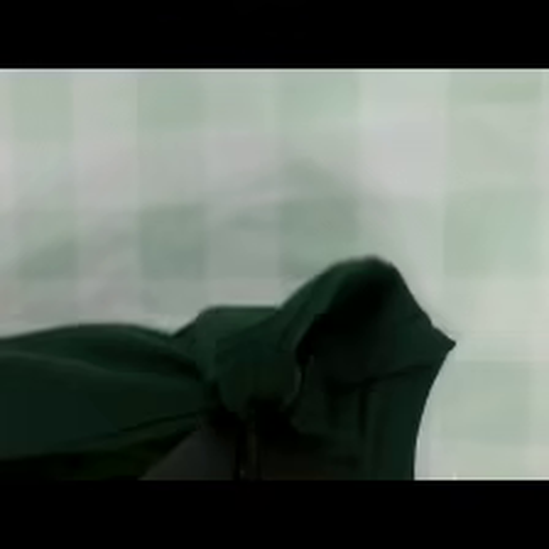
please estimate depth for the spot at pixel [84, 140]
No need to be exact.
About 0.31 meters.
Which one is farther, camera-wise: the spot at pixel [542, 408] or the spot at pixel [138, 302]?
The spot at pixel [138, 302].
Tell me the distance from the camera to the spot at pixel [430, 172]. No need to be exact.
About 0.26 meters.
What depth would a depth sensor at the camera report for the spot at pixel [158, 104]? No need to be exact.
About 0.29 meters.
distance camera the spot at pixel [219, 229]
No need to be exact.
About 0.29 meters.
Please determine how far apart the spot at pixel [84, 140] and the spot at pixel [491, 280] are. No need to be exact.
About 0.22 meters.
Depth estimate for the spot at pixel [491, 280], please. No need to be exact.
About 0.26 meters.
